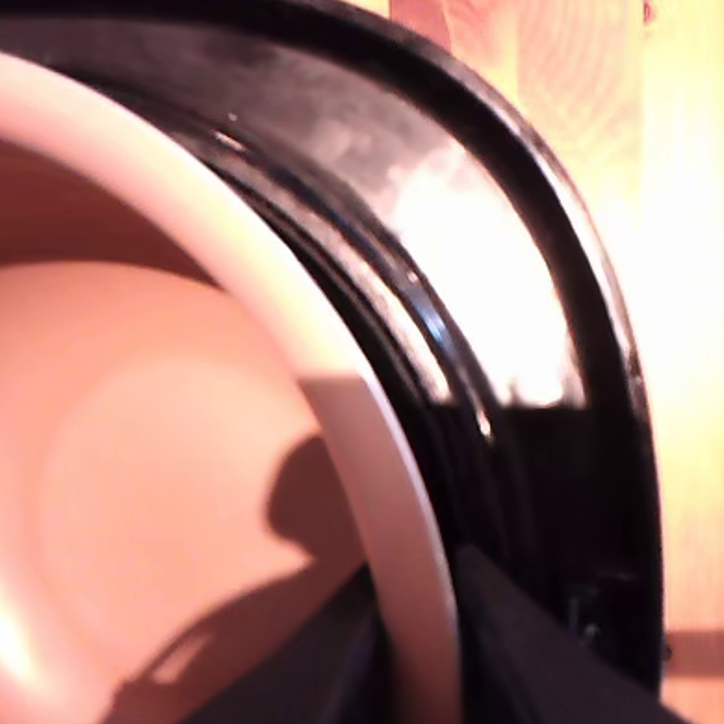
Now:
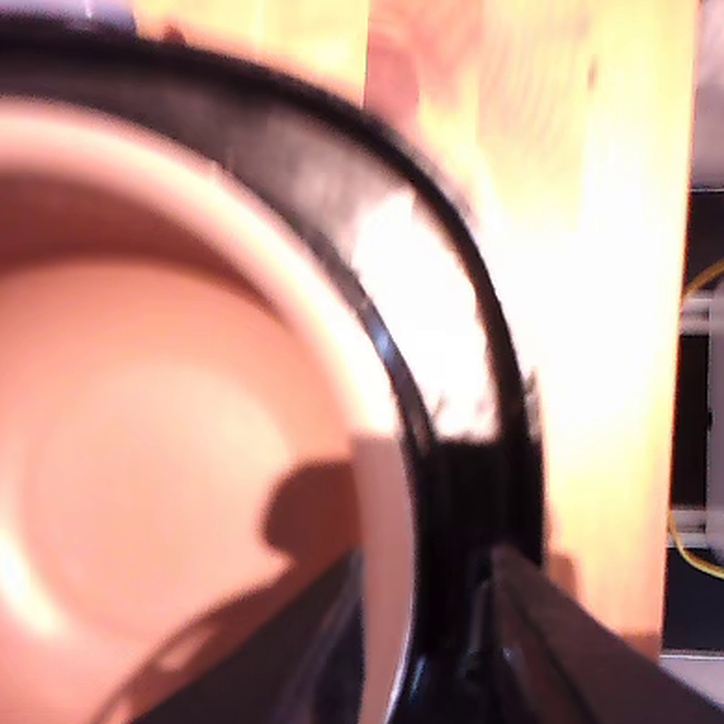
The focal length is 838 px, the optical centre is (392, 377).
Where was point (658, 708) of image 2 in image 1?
on the gripper
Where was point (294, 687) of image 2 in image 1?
on the gripper
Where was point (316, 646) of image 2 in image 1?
on the gripper
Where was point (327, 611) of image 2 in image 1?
on the gripper
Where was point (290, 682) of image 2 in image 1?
on the gripper
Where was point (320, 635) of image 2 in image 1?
on the gripper
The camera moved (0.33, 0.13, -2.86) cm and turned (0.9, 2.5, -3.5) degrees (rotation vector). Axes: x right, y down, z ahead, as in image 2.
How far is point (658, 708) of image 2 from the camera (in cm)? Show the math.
Match in image 1: it moves with the camera, so can't triangulate
Estimated depth ≈ 8.3 cm
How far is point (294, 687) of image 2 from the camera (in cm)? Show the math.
Match in image 1: it moves with the camera, so can't triangulate
Estimated depth ≈ 8.9 cm
